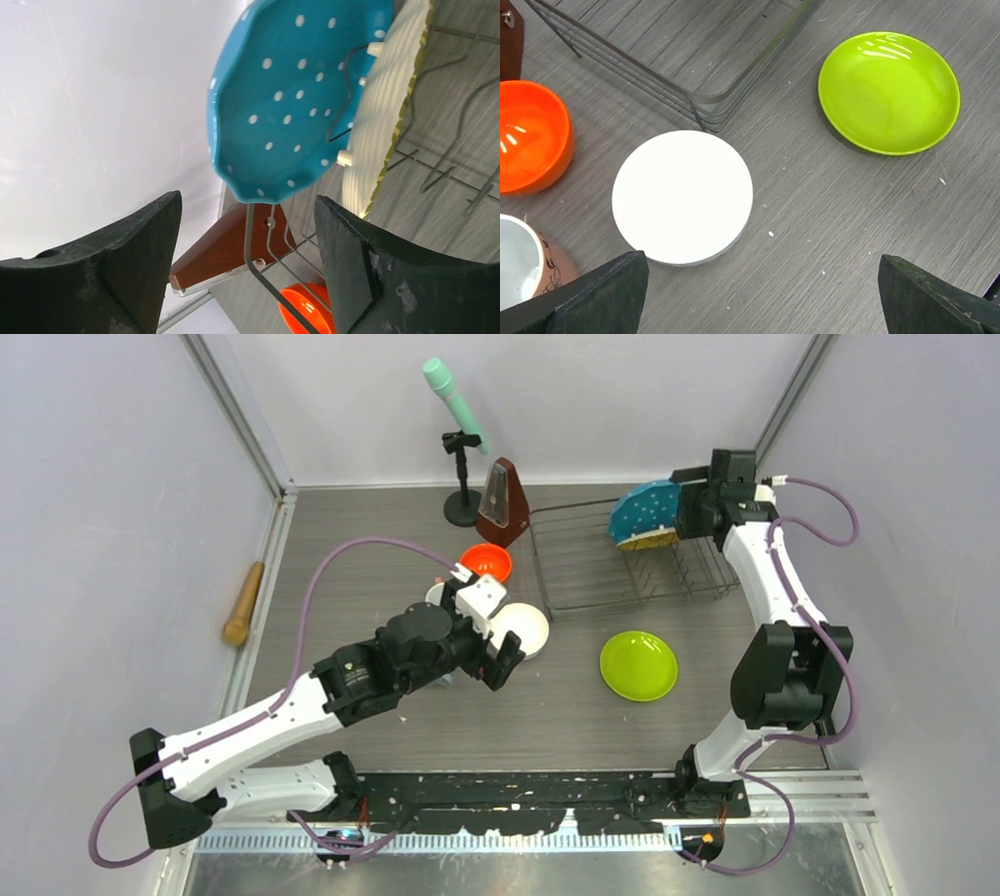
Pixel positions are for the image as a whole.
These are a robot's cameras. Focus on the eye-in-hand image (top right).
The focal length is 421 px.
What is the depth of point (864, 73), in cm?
46.7
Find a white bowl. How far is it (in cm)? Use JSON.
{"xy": [684, 197], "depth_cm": 35.9}
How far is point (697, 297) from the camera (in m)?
0.39
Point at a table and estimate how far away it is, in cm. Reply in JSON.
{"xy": [824, 266], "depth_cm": 40.2}
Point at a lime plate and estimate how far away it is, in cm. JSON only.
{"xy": [889, 92], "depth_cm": 46.2}
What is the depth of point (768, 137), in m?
0.44
